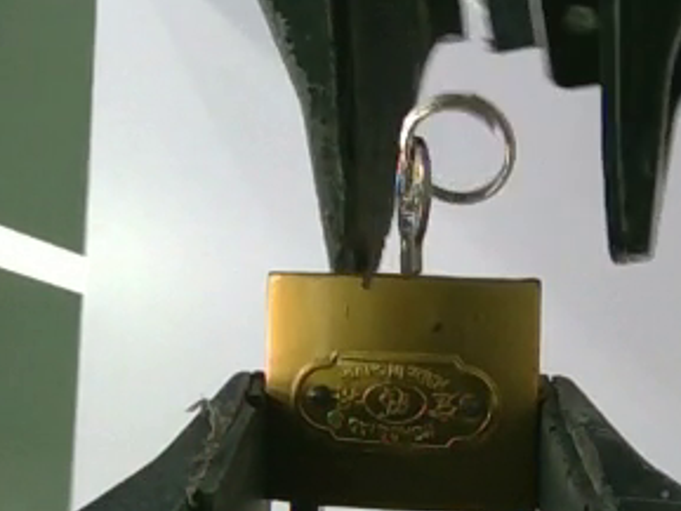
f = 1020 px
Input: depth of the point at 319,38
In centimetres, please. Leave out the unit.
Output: 15.8
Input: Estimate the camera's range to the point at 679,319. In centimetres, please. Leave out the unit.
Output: 70.5
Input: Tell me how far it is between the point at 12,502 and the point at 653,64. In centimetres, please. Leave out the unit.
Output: 139.9
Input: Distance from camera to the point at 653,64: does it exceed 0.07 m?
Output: yep
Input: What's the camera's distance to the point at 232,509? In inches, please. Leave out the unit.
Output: 3.8
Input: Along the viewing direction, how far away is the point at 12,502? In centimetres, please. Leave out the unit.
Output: 140.2
